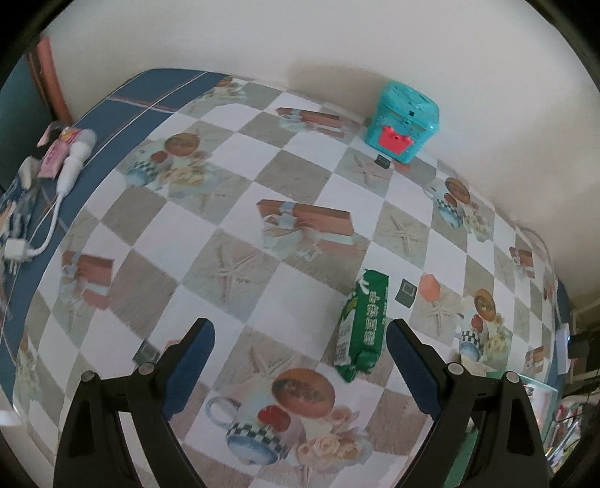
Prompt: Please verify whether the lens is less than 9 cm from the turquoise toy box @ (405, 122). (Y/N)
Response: N

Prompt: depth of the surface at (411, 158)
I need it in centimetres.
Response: 28.6

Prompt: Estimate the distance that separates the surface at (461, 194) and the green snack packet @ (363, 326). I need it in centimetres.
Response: 28.3

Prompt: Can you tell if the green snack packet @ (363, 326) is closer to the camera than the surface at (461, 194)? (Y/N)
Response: Y

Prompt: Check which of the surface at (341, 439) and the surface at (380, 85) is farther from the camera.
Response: surface at (380, 85)

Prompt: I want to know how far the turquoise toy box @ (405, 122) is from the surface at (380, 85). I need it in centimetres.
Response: 10.0

